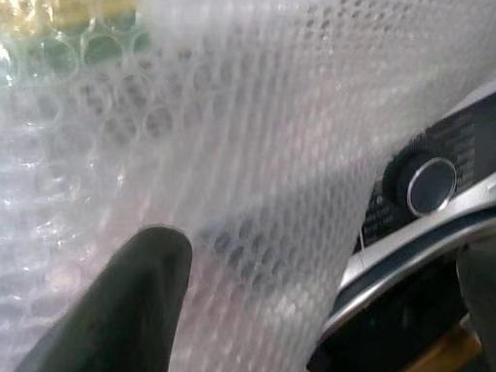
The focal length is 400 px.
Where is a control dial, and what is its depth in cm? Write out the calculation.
Position in the image: (420, 182)
Endpoints: (404, 206), (437, 155)
Size in pixels = √((437 − 404)² + (206 − 155)²) = 61 px
Actual size ≈ 4.8 cm
Depth = focal length × actual size / size in pixels = 400 × 4.8 / 61 = 31.5 cm
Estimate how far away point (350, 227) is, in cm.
23.1
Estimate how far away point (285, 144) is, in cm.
16.9
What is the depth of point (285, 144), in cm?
17.0
